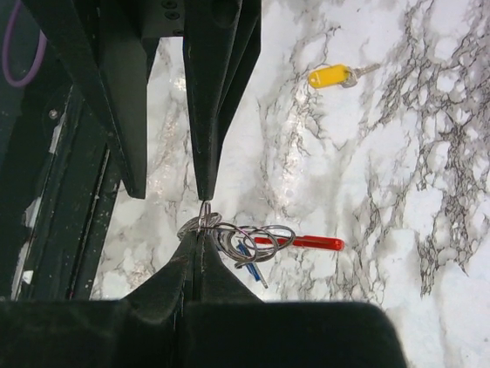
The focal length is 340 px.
Query: Would the yellow tag at x=331, y=75 survive a crop that discards everything to the left of the gripper?
Result: yes
Query: If this photo were flipped top to bottom, which half would the yellow tag at x=331, y=75 appear in, right or left?
Result: right
Query: Pushing the small key at x=355, y=73 from its left side in the image, would it travel toward the middle or the edge of the photo?
Result: the edge
Query: To drag the small key at x=355, y=73 toward the middle of the image, which side of it do you hold, right or left?
Result: left
